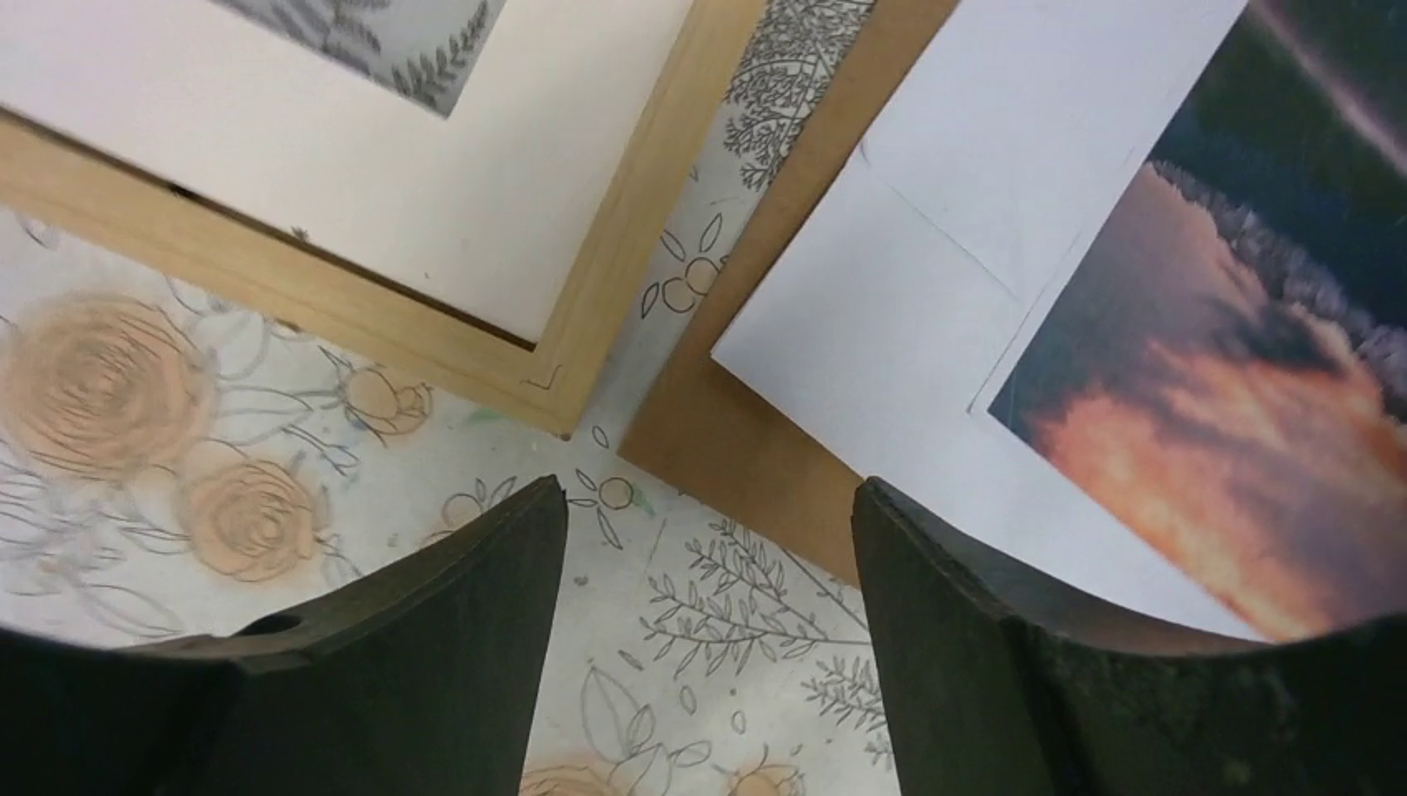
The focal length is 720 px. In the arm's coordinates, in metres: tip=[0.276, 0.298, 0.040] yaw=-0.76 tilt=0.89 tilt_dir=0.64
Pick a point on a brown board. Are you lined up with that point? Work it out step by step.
Brown board: at (715, 443)
Spot straight below the gripper: (682, 479)
Gap right in the picture ≈ 0.009 m
Gap up in the picture ≈ 0.008 m
Picture right, in the arm's axes = (cos(yaw), sin(yaw)) = (cos(-0.76), sin(-0.76)) = (0.725, -0.689)
Picture up, in the arm's axes = (-sin(yaw), cos(yaw)) = (0.689, 0.725)
Move = gap right × picture right + gap up × picture up = 0.009 × (0.725, -0.689) + 0.008 × (0.689, 0.725) = (0.012, 0.000) m
New position = tip + move = (0.276, 0.298) + (0.012, 0.000) = (0.288, 0.298) m
Length of the move = √(0.012² + 0.000²) = 0.012 m
Lined up (within 0.02 m)? 0.012 < 0.02, so yes
